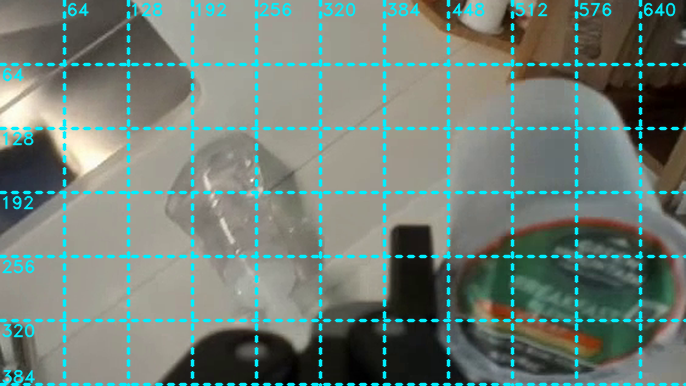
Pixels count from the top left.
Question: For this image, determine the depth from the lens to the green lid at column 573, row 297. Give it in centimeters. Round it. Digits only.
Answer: 15

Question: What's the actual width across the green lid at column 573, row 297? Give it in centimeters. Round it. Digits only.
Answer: 4

